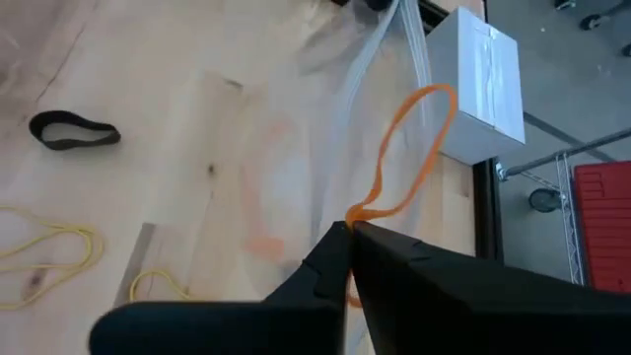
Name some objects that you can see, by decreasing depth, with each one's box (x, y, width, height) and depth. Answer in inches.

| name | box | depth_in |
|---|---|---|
| metal wire cart | [496, 128, 135, 157] | 60.1 |
| red plastic bin | [574, 162, 57, 131] | 41.4 |
| white cardboard box | [427, 8, 98, 157] | 14.5 |
| clear plastic bag | [241, 0, 199, 294] | 13.8 |
| yellow cord | [129, 269, 64, 33] | 9.8 |
| gray metal strip | [113, 223, 43, 85] | 9.6 |
| yellow cord | [0, 205, 104, 106] | 9.3 |
| black band | [29, 110, 92, 41] | 9.1 |

